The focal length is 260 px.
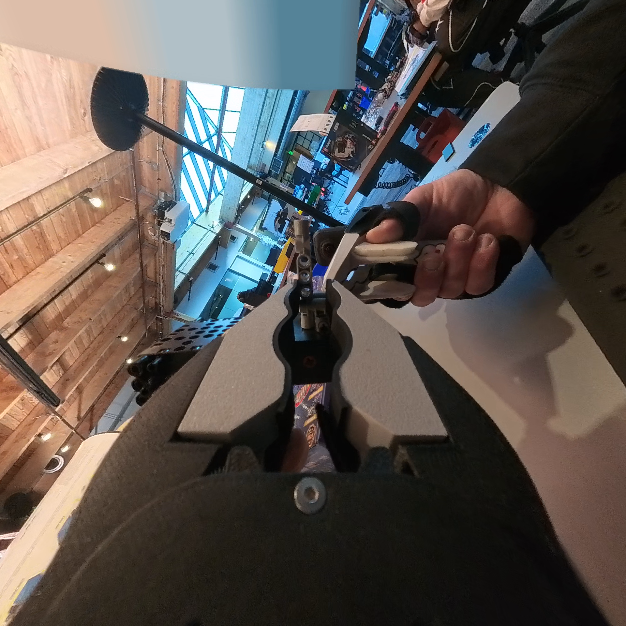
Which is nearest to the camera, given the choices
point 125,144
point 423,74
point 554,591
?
point 554,591

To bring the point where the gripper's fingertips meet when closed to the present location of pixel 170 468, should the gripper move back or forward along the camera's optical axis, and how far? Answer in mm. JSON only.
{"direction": "back", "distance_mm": 95}

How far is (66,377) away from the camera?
4722 mm

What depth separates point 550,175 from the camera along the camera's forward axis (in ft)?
0.635

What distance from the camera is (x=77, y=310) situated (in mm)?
4256

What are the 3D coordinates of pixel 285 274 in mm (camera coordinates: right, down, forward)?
(-254, -363, 2448)

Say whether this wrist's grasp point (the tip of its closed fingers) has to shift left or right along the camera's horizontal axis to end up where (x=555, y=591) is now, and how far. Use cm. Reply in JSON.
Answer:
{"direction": "right", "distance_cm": 3.8}

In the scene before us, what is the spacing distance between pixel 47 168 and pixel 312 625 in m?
3.951

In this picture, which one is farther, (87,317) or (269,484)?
(87,317)

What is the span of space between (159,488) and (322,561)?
3.5cm

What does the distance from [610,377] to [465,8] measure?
1.866 m

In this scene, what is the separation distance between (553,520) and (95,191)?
4988 mm

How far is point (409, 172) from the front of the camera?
2.536m

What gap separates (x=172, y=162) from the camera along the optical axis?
4.203 m

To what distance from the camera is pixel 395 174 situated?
2966 mm

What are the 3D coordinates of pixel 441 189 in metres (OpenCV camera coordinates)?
(0.106, -0.102, 0.218)

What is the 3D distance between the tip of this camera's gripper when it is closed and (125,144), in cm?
184.3

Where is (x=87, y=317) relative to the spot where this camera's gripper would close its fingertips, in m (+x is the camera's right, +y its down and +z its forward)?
(-3.686, 0.087, 4.135)

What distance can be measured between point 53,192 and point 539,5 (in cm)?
464.4

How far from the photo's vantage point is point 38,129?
2548 millimetres

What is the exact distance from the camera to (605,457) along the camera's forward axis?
0.144 m

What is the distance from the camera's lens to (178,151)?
13.437 feet

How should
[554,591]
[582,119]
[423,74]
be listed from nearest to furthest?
[554,591] < [582,119] < [423,74]

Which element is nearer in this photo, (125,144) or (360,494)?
(360,494)

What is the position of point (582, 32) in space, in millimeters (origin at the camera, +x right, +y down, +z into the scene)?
(181, -189, 177)

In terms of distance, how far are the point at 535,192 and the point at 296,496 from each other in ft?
0.856

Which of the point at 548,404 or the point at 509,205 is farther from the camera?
the point at 509,205
